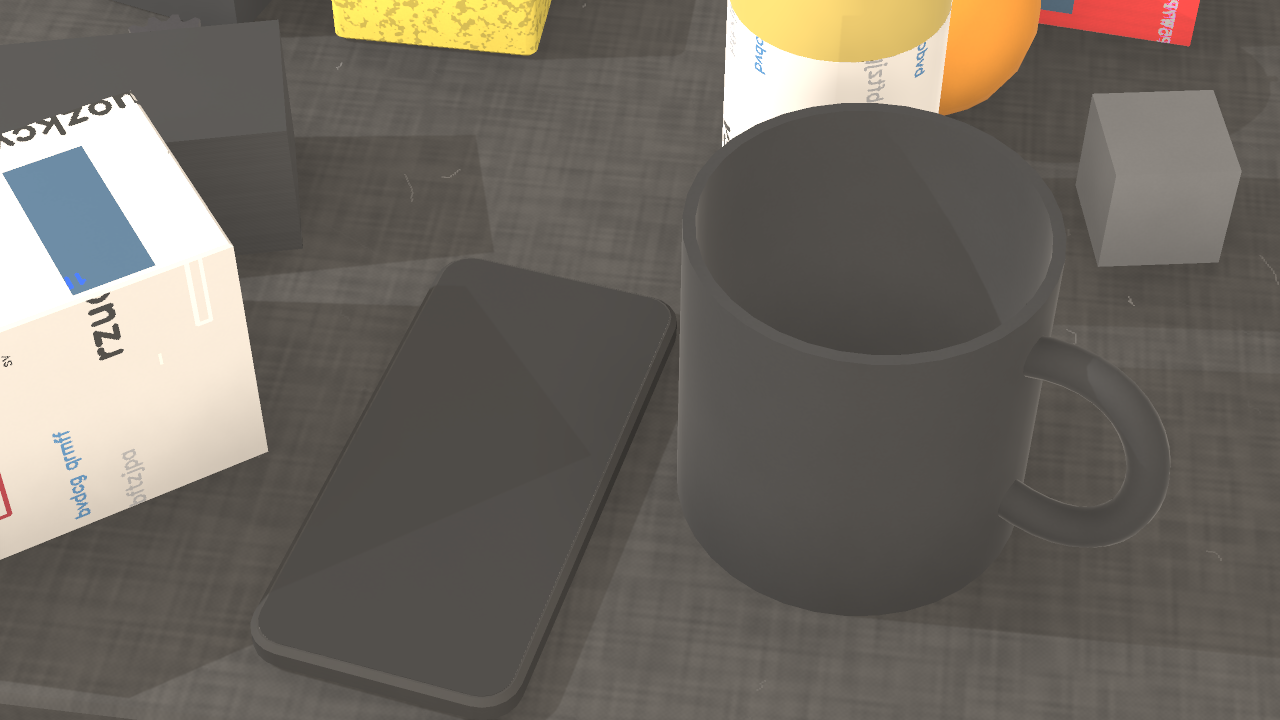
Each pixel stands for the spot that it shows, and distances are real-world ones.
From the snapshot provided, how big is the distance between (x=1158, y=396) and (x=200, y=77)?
273mm

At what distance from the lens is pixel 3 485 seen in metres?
0.561

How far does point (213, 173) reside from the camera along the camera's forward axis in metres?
0.631

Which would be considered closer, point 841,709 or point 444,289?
point 841,709

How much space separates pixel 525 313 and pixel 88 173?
124 mm

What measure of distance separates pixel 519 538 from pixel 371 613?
0.136 ft

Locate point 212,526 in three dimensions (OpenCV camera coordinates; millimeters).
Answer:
(-108, 42, 585)

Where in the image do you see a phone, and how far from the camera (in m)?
(468, 490), 0.583 m

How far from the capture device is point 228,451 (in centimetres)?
59.4

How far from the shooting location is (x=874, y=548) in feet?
1.797

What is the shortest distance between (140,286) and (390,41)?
19.6 cm

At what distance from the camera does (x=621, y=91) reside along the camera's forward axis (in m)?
0.703

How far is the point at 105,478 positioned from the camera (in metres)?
0.577

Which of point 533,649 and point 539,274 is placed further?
point 539,274

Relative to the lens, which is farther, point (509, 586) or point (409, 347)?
point (409, 347)

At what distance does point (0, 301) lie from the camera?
1.755ft

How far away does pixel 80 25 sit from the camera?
725 millimetres

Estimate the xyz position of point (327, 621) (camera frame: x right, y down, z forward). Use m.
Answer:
(-0.074, 0.062, 0.555)

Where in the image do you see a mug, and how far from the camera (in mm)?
[881, 435], 519 mm
